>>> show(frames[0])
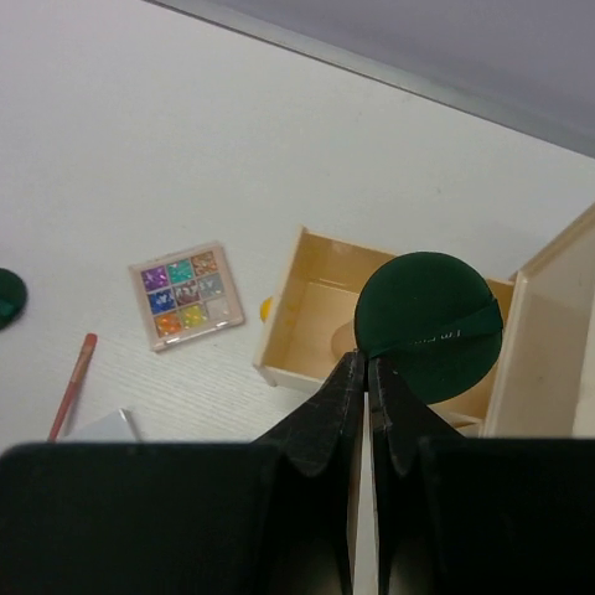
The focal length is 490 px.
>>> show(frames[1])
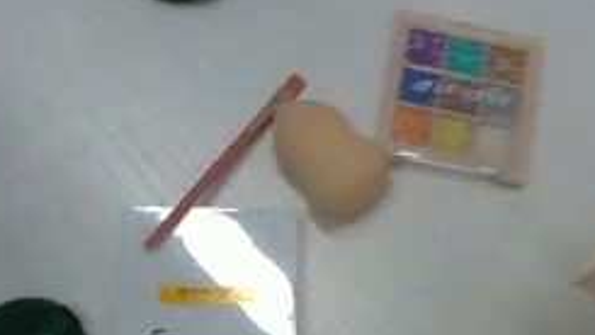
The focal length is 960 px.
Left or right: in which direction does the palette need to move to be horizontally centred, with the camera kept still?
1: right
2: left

2

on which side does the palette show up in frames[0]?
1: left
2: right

1

